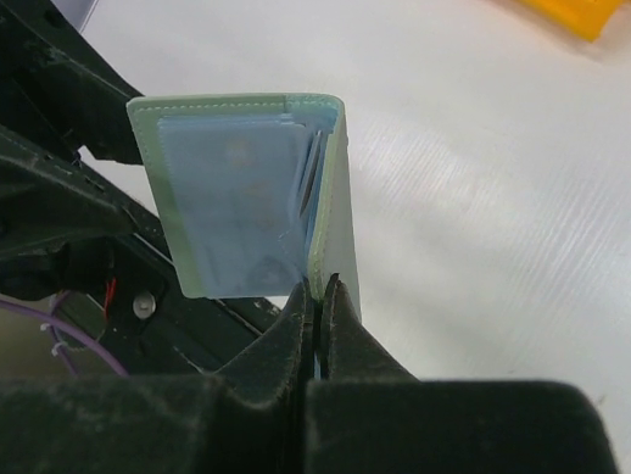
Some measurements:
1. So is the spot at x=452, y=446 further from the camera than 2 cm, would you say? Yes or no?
yes
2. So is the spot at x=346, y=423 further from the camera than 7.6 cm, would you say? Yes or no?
no
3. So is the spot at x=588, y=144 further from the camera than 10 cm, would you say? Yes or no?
yes
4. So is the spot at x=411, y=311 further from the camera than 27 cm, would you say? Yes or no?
yes
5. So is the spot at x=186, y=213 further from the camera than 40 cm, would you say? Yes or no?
no
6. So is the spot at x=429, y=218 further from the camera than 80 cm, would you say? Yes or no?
no
